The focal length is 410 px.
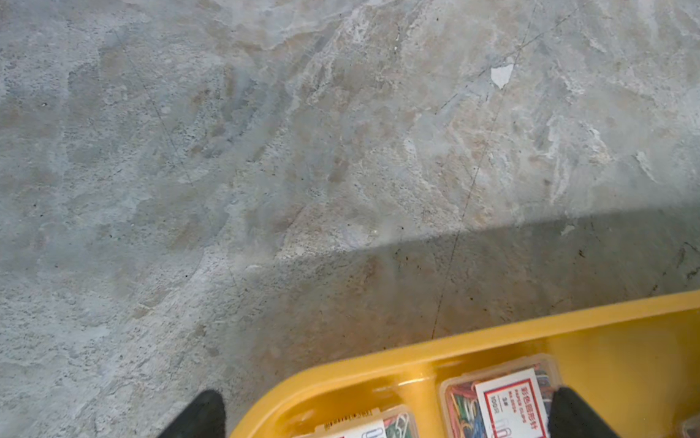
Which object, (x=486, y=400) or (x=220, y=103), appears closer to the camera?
(x=486, y=400)

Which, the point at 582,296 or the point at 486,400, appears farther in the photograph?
the point at 582,296

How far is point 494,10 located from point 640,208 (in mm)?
172

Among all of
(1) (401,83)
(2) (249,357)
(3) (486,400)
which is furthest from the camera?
(1) (401,83)

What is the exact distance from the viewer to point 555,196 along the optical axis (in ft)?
0.898

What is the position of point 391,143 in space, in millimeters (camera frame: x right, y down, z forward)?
(28, -47, 271)

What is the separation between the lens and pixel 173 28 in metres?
0.271

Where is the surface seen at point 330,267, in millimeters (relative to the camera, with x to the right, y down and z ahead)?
(-11, 27, 258)

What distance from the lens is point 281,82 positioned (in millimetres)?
271

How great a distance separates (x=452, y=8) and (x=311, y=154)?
14.9 centimetres

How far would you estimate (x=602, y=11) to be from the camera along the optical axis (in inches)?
11.65

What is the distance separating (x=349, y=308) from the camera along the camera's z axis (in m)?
0.256

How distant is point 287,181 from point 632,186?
9.54 inches

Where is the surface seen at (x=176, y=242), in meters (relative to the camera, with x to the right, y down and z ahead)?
(-0.100, 0.011, 0.254)

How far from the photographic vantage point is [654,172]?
0.922 feet

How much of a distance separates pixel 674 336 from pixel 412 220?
0.185 meters

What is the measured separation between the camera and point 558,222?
0.272 meters

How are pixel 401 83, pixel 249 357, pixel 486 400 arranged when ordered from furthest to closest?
pixel 401 83, pixel 249 357, pixel 486 400

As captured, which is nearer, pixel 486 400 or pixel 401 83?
pixel 486 400

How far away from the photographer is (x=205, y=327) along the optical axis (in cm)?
25.0

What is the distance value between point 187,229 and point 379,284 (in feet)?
0.389

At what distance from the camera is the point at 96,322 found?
0.808 ft

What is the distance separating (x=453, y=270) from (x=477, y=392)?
6.7cm
